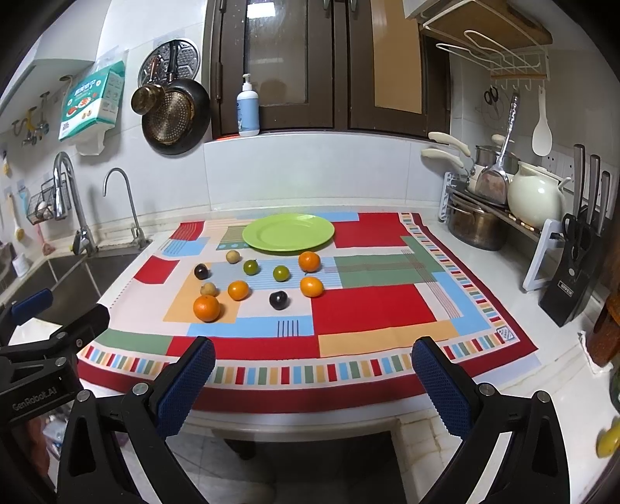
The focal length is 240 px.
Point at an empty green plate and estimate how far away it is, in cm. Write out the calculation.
Location: (288, 232)
Opposite edges: (241, 233), (334, 233)
Size in pixels = 334 - 241 = 93 px
Physical size ≈ 22.2 cm
Distance = focal length * physical size / size in pixels = 240 * 22.2 / 93 = 57.3 cm
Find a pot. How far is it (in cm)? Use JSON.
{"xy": [475, 227], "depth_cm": 52.1}
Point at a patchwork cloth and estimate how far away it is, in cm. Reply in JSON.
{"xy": [372, 310], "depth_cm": 35.0}
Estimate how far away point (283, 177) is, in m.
0.623
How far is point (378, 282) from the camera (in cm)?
41.4
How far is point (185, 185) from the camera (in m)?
0.603
